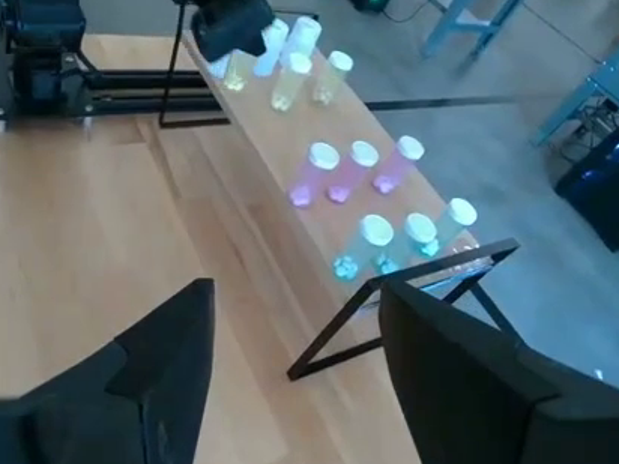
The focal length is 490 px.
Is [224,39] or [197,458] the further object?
[197,458]

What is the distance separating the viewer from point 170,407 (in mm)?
74

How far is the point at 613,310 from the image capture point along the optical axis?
2.400m

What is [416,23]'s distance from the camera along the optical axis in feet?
12.430

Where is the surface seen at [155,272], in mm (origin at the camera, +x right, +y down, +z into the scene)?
(-172, 45, 525)

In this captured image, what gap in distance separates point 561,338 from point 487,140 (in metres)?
1.300

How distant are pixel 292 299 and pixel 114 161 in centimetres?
28.6

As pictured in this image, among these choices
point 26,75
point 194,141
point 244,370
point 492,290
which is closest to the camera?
point 244,370

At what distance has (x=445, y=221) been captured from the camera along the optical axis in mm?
472

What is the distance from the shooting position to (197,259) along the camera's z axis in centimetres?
55.9

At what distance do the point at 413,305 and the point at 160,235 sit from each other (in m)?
0.502

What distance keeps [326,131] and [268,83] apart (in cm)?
9.5

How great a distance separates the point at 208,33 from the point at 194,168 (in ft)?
1.123

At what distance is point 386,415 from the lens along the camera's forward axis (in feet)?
1.774

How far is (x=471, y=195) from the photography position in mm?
2524

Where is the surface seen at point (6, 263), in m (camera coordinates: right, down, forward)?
(-0.306, 0.032, 0.456)

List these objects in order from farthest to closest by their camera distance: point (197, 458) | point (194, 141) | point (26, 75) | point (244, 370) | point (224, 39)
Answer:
1. point (194, 141)
2. point (26, 75)
3. point (244, 370)
4. point (197, 458)
5. point (224, 39)

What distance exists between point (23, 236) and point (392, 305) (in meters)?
0.496

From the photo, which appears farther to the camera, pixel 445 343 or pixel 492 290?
pixel 492 290

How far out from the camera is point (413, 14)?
377.2 cm

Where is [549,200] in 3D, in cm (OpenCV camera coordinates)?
(128.6, -17.4, 281.3)

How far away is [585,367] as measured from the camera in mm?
2069

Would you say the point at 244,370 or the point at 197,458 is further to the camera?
the point at 244,370
